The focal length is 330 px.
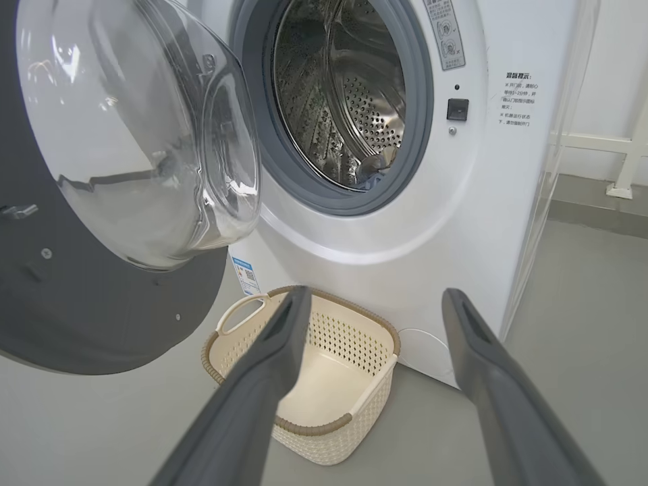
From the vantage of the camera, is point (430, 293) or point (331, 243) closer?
point (430, 293)

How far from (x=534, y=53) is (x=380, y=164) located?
409 mm

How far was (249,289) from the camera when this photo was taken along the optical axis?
2.604ft

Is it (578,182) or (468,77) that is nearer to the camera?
(468,77)

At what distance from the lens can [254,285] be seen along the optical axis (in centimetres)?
76.3

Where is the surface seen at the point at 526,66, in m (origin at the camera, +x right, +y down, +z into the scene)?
(0.174, -0.153, 0.263)

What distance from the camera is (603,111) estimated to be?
2.800ft

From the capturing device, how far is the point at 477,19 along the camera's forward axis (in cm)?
27.4

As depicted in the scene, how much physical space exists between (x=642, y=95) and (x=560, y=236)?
0.439 metres

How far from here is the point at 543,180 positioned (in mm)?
314

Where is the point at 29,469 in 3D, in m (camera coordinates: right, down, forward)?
(-0.450, 0.346, 0.534)

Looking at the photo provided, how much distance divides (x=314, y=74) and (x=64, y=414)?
0.781 meters

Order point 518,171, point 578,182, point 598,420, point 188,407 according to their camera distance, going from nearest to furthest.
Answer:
1. point 518,171
2. point 598,420
3. point 188,407
4. point 578,182

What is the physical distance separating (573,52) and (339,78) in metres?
0.520

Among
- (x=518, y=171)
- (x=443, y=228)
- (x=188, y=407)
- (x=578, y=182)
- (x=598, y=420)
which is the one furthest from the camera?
(x=578, y=182)

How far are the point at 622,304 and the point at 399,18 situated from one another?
2.459 ft

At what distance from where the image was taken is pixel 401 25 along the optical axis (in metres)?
0.324

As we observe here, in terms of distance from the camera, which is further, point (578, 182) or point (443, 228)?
point (578, 182)

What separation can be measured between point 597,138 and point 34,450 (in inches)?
57.02

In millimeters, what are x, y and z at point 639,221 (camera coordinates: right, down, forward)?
(883, -60, 813)

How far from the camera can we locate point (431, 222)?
0.412m

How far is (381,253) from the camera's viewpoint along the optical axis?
488 millimetres

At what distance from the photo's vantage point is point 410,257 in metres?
0.445
